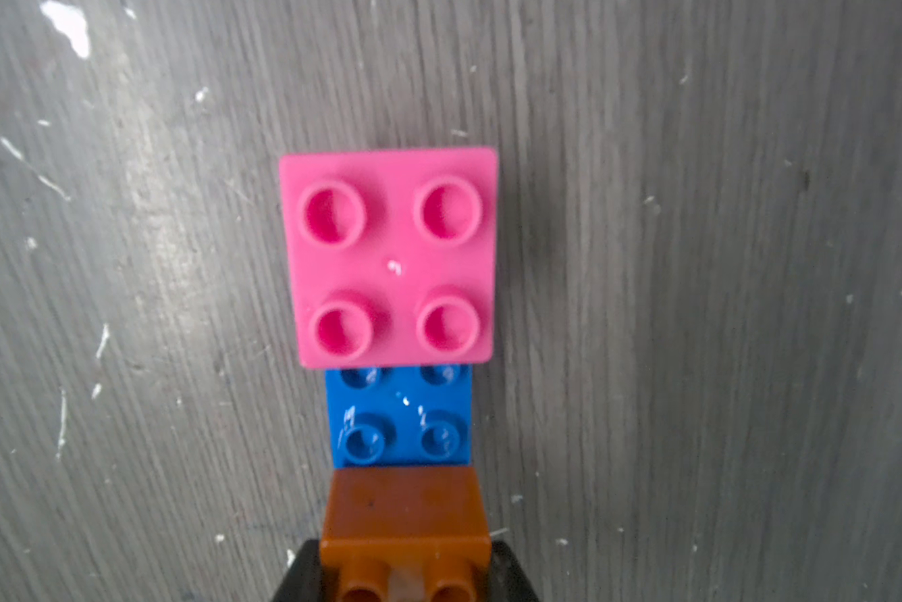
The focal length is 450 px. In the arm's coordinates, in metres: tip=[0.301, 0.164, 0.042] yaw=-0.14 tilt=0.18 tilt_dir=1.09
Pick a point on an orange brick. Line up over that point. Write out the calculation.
Orange brick: at (402, 501)
Spot straight below the gripper: (426, 561)
Error right in the image ≈ -0.004 m
Error up in the image ≈ 0.017 m
Image right, in the arm's axes = (cos(yaw), sin(yaw)) = (cos(-0.14), sin(-0.14)) = (0.990, -0.140)
Image up, in the arm's axes = (-sin(yaw), cos(yaw)) = (0.140, 0.990)
Move = error right × image right + error up × image up = -0.004 × (0.990, -0.140) + 0.017 × (0.140, 0.990) = (-0.002, 0.017) m
Target = tip + move = (0.301, 0.164) + (-0.002, 0.017) = (0.299, 0.181) m
Length of the move = √((-0.002)² + 0.017²) = 0.017 m
Lined up before moving (within 0.02 m)? 0.017 < 0.02, so yes
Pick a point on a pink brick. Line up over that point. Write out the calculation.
Pink brick: at (388, 258)
Spot straight below the gripper: (426, 561)
Error right in the image ≈ -0.007 m
Error up in the image ≈ 0.062 m
Image right, in the arm's axes = (cos(yaw), sin(yaw)) = (cos(-0.14), sin(-0.14)) = (0.990, -0.140)
Image up, in the arm's axes = (-sin(yaw), cos(yaw)) = (0.140, 0.990)
Move = error right × image right + error up × image up = -0.007 × (0.990, -0.140) + 0.062 × (0.140, 0.990) = (0.002, 0.062) m
Target = tip + move = (0.301, 0.164) + (0.002, 0.062) = (0.303, 0.226) m
Length of the move = √(0.002² + 0.062²) = 0.062 m
Lined up before moving (within 0.02 m)? 0.062 ≥ 0.02, so no
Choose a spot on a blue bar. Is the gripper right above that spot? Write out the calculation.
Blue bar: at (398, 417)
Spot straight below the gripper: (426, 561)
Error right in the image ≈ -0.005 m
Error up in the image ≈ 0.029 m
Image right, in the arm's axes = (cos(yaw), sin(yaw)) = (cos(-0.14), sin(-0.14)) = (0.990, -0.140)
Image up, in the arm's axes = (-sin(yaw), cos(yaw)) = (0.140, 0.990)
Move = error right × image right + error up × image up = -0.005 × (0.990, -0.140) + 0.029 × (0.140, 0.990) = (-0.001, 0.029) m
Target = tip + move = (0.301, 0.164) + (-0.001, 0.029) = (0.300, 0.193) m
Length of the move = √((-0.001)² + 0.029²) = 0.029 m
Lined up (within 0.02 m)? 0.029 ≥ 0.02, so no
